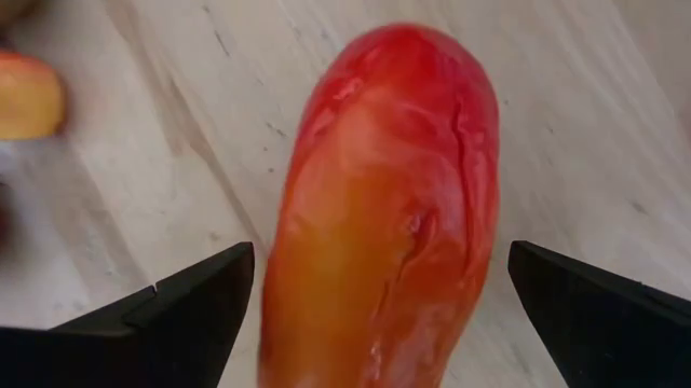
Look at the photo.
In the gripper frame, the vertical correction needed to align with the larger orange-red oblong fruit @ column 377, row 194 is 0.033 metres up.
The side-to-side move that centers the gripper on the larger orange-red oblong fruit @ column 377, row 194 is 0.005 metres left.
